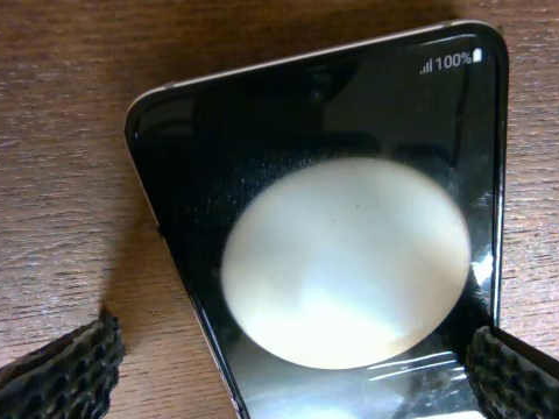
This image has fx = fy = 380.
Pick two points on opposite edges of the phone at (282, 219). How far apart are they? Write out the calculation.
True size ≈ 7.7 cm
Edges: (156, 219), (501, 219)
Size in pixels = 501 - 156 = 345 px
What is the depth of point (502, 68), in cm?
7.1
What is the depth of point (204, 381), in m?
0.10
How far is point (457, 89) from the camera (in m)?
0.07
